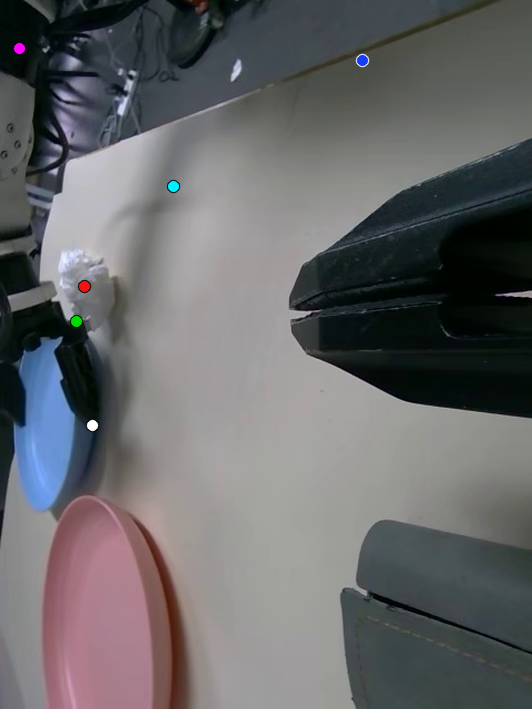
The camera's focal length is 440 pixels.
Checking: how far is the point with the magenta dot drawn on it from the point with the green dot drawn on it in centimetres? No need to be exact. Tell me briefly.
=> Just about 19 cm.
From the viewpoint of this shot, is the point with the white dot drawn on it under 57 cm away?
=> Yes
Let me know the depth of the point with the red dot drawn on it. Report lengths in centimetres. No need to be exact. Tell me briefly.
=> Estimated at 39 cm.
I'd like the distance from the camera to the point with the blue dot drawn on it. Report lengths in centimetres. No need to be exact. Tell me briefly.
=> About 22 cm.
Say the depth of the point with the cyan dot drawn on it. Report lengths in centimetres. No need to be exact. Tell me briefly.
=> I'd estimate 34 cm.
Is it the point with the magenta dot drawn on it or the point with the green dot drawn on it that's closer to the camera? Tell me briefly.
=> That's the point with the magenta dot drawn on it.
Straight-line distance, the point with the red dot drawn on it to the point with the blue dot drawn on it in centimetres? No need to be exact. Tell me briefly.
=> Roughly 29 cm in a straight line.
